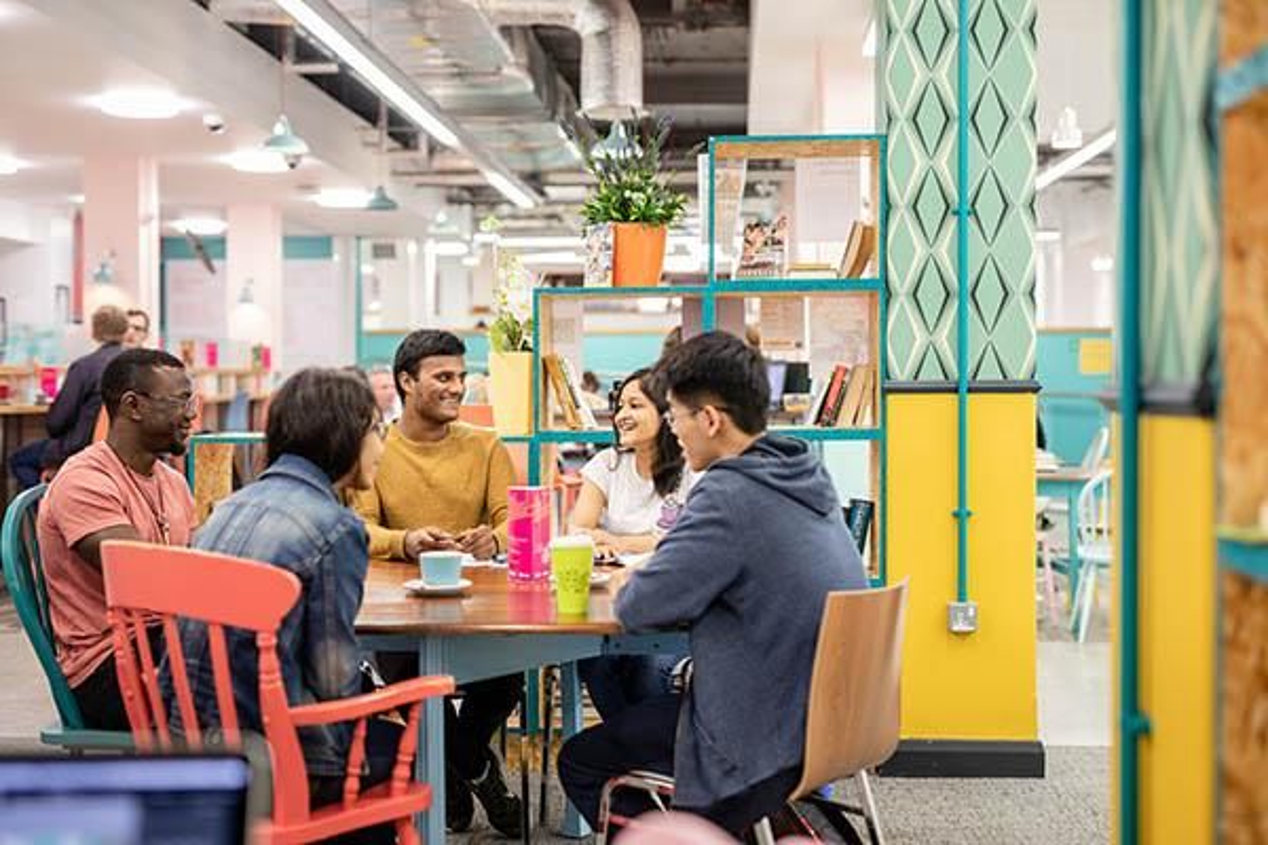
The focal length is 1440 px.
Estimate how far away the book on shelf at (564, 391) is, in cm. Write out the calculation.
Edge pixels: (554, 354), (568, 429)
True span ≈ 23.6 cm
Span in the image = √((568 − 554)² + (429 − 354)²) = 76 px
Distance from the camera = focal length × true span ÷ span in the image = 1440 × 23.6 ÷ 76 = 447.2 cm
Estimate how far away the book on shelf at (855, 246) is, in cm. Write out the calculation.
Edge pixels: (868, 222), (851, 278)
True span ≈ 18.5 cm
Span in the image = √((868 − 851)² + (278 − 222)²) = 59 px
Distance from the camera = focal length × true span ÷ span in the image = 1440 × 18.5 ÷ 59 = 451.5 cm
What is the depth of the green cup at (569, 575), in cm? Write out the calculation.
Edge pixels: (572, 534), (572, 617)
True span ≈ 16.3 cm
Span in the image = 617 − 534 = 83 px
Distance from the camera = focal length × true span ÷ span in the image = 1440 × 16.3 ÷ 83 = 282.8 cm
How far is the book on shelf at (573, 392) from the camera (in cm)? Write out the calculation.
Edge pixels: (553, 354), (582, 430)
True span ≈ 25.3 cm
Span in the image = √((582 − 553)² + (430 − 354)²) = 81 px
Distance from the camera = focal length × true span ÷ span in the image = 1440 × 25.3 ÷ 81 = 449.8 cm
